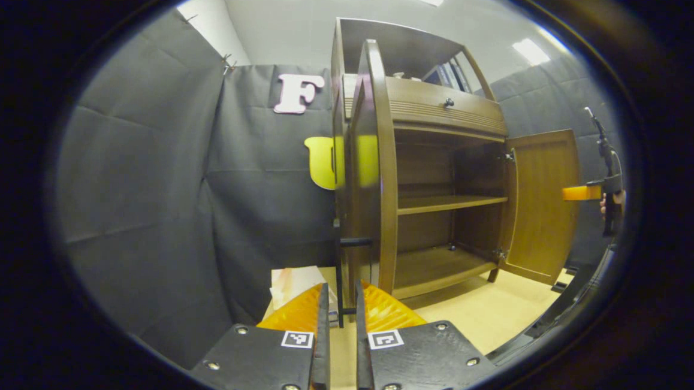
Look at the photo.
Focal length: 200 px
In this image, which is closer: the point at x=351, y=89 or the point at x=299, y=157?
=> the point at x=351, y=89
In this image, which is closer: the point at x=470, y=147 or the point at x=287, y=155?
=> the point at x=470, y=147
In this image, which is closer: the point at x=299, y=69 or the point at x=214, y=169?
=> the point at x=214, y=169
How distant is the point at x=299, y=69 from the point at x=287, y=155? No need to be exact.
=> 756 mm
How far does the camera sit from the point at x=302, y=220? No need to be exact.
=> 998 mm
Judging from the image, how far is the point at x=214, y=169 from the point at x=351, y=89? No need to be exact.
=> 798 mm
